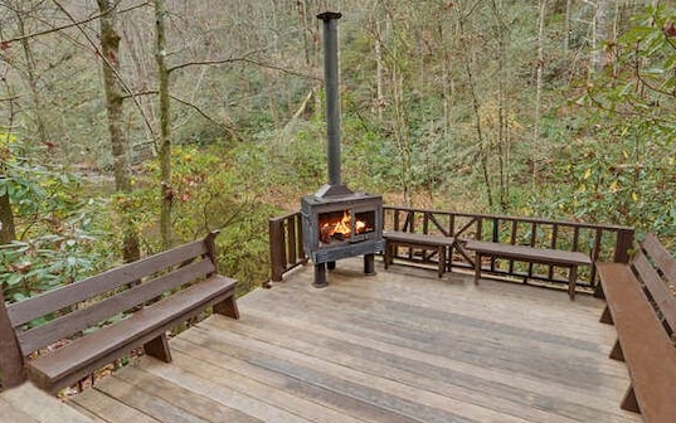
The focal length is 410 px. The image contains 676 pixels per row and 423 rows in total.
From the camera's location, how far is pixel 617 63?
91.0 inches

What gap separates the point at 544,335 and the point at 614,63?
2014mm

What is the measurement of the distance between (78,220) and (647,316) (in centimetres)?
431

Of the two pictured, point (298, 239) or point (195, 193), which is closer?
point (298, 239)

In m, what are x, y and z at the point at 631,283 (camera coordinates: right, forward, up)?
(2.30, 3.04, -0.57)

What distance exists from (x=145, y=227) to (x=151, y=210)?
294mm

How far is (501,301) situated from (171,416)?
112 inches

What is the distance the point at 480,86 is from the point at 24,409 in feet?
21.5

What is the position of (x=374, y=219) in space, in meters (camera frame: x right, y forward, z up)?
(0.39, 4.30, -0.09)

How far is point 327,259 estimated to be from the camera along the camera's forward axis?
4.05 meters

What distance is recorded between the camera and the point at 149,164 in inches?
203

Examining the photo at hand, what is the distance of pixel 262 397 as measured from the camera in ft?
8.16

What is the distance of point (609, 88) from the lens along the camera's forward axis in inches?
99.4

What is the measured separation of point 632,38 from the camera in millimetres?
1915

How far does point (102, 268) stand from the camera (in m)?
4.26

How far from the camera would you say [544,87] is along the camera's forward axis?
7916 millimetres

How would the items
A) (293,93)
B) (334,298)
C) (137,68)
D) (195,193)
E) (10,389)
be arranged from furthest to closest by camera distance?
(293,93)
(137,68)
(195,193)
(334,298)
(10,389)

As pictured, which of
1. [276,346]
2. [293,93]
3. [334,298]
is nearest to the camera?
[276,346]

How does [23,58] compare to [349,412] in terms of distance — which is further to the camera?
[23,58]

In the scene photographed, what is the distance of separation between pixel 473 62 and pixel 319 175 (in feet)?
12.9

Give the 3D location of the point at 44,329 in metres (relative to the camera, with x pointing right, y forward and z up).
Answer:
(-1.61, 2.32, -0.65)

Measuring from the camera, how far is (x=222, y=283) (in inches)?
130
